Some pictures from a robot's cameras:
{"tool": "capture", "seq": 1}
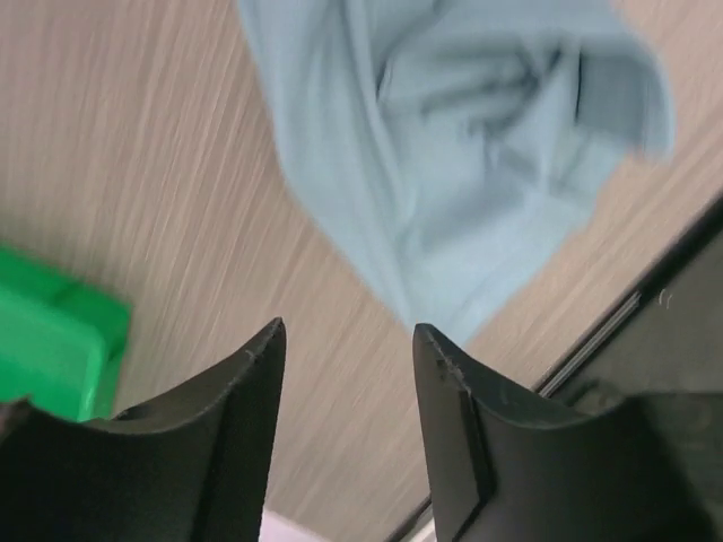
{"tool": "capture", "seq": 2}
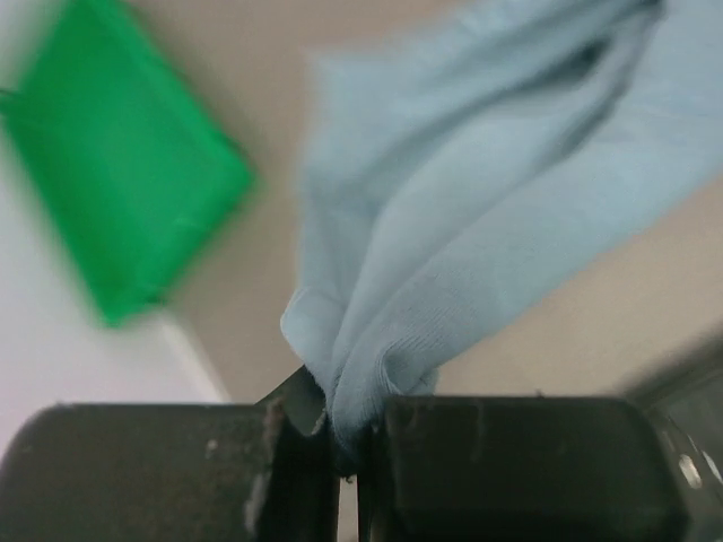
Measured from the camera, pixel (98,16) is 0.486 m away.
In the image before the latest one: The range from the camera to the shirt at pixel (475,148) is 0.295 m.
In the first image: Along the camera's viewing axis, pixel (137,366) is 0.444 m out.
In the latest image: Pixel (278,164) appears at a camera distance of 0.420 m.
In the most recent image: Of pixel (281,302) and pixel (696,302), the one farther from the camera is pixel (281,302).
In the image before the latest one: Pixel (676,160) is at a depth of 0.283 m.
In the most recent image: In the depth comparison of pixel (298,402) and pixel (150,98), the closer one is pixel (298,402).
